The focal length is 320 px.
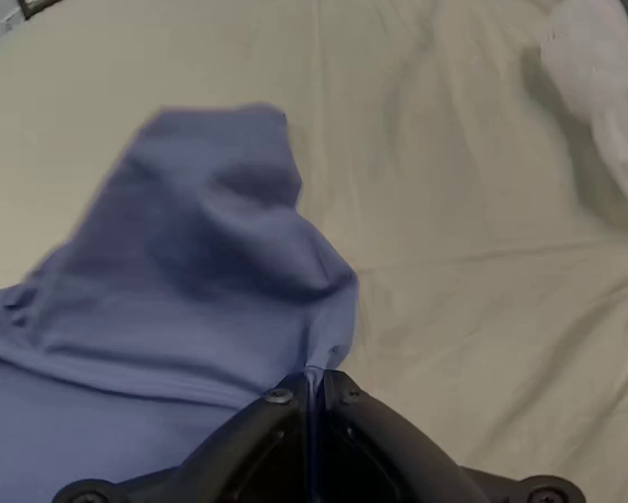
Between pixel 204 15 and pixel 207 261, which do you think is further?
pixel 204 15

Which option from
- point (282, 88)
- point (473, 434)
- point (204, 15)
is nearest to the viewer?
point (473, 434)

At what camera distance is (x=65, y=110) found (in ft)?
0.710

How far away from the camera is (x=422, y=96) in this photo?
196 millimetres

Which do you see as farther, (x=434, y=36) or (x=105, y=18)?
(x=105, y=18)

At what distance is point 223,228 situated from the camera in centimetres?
14.5

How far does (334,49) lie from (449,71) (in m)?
0.095

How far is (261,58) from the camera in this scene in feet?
0.726

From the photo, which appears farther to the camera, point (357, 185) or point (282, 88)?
point (282, 88)

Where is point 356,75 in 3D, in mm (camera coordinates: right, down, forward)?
(30, -128, 207)

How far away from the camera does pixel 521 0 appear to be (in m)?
0.307

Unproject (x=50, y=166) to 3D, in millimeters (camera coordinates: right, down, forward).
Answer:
(-207, -64, 186)

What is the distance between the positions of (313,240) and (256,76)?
0.480ft

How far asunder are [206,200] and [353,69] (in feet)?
0.493

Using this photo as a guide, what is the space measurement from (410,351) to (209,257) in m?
0.101

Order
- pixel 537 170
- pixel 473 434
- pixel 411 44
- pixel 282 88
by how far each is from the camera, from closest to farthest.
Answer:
1. pixel 473 434
2. pixel 537 170
3. pixel 282 88
4. pixel 411 44

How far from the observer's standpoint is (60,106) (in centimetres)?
22.1

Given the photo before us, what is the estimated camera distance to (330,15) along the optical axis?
25.3cm

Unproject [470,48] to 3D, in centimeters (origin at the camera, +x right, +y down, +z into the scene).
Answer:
(14.3, -18.5, 22.8)

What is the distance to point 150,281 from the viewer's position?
144 millimetres

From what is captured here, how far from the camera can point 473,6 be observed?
0.909 ft

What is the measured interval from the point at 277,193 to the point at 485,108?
6.43 inches

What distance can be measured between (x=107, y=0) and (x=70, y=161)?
47.2 cm
